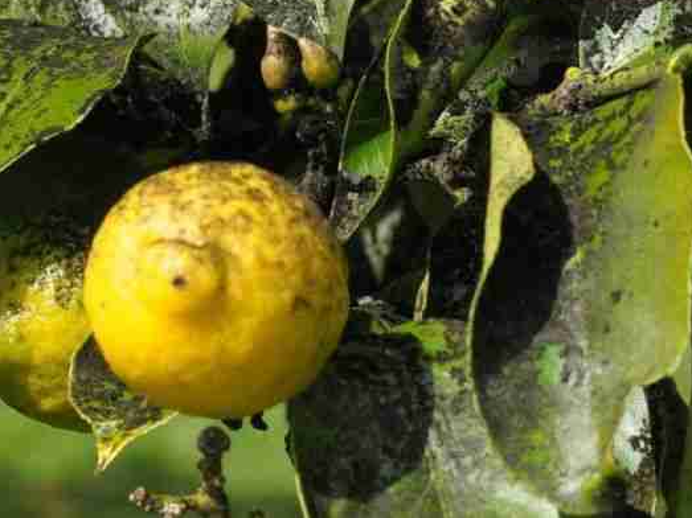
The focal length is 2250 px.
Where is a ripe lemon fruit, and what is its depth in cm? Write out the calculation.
Position in the image: (216, 290)
Endpoints: (91, 250), (343, 327)
Size in the image = sqrt((343 - 91)**2 + (327 - 250)**2) = 264 px
Physical size ~ 6.1 cm
Depth = focal length * physical size / size in the image = 2250 * 6.1 / 264 = 52.0 cm
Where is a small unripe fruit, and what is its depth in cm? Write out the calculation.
Position in the image: (278, 60)
Endpoints: (278, 29), (278, 89)
Size in the image = 89 - 29 = 60 px
Physical size ~ 1.6 cm
Depth = focal length * physical size / size in the image = 2250 * 1.6 / 60 = 60.0 cm
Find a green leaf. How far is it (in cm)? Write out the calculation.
Position in the image: (586, 290)
Endpoints: (543, 492), (638, 91)
Size in the image = sqrt((638 - 543)**2 + (492 - 91)**2) = 412 px
Physical size ~ 9.4 cm
Depth = focal length * physical size / size in the image = 2250 * 9.4 / 412 = 51.3 cm
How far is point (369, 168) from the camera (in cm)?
57.1
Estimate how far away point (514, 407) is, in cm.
51.2
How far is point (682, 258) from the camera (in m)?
0.502
